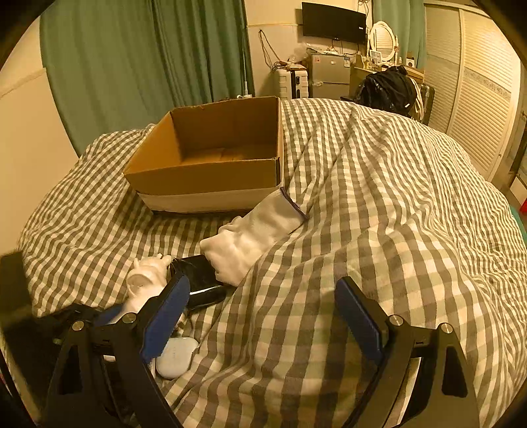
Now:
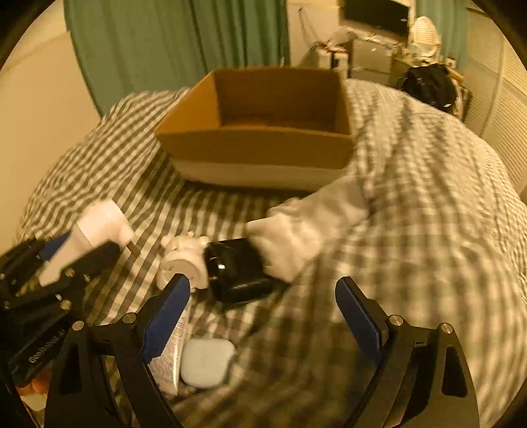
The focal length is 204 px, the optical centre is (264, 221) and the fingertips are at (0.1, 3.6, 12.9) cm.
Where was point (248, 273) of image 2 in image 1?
[206, 282]
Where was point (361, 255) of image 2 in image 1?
[290, 256]
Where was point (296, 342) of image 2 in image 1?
[240, 332]
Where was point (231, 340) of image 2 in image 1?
[196, 338]
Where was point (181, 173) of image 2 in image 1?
[149, 206]
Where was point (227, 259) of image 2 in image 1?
[190, 272]
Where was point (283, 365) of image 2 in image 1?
[231, 351]
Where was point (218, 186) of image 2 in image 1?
[180, 214]
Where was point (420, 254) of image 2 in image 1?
[336, 248]
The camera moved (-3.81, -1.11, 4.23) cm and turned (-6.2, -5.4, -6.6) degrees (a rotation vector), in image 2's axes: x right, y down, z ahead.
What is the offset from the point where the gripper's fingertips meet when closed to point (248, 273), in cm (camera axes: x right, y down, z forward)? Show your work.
Same point in image 1: (206, 282)
Lens distortion: too large to triangulate
Depth by eye ≈ 18.0 cm
Right of the camera = (x - centre x) * depth / focal length = (248 - 264) * 18.0 / 204 = -1.4 cm
Down from the camera = (y - centre y) * depth / focal length = (273 - 221) * 18.0 / 204 = 4.6 cm
Offset = (right, down, depth) - fingertips = (-1.4, 4.6, 18.0) - (0.1, 3.6, 12.9) = (-1.5, 1.0, 5.1) cm
Between the fingers? no
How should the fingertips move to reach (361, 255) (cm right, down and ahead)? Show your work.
Same point in image 1: (290, 256)
Lens distortion: too large to triangulate
Depth by eye ≈ 14.6 cm
Right of the camera ≈ 7.6 cm
Down from the camera ≈ 2.7 cm
Offset = (right, down, depth) - fingertips = (7.6, 2.7, 14.6) - (0.1, 3.6, 12.9) = (7.5, -0.9, 1.7) cm
Between the fingers? no
